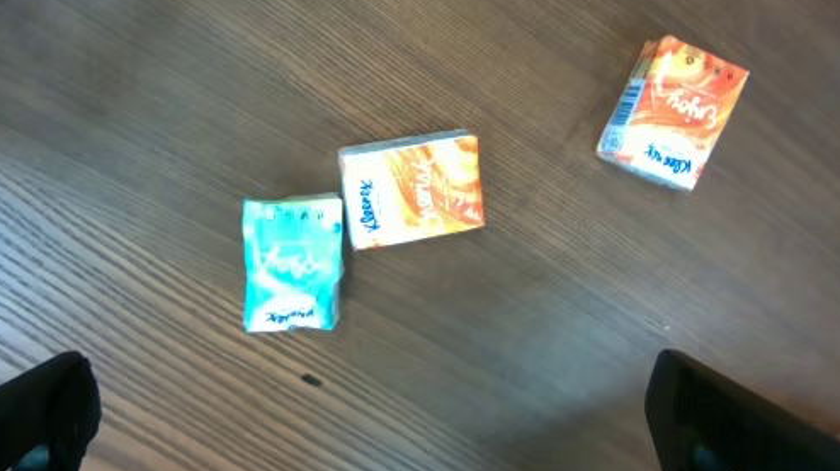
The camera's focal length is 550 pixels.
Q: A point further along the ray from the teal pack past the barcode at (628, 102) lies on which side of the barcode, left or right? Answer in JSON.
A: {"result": "right"}
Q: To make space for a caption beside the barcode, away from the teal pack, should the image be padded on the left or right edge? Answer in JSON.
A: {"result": "right"}
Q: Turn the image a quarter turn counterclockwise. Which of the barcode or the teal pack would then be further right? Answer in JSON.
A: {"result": "the teal pack"}
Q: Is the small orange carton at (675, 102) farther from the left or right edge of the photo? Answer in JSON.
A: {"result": "left"}
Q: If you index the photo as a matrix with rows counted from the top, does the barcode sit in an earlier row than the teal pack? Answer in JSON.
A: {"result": "yes"}
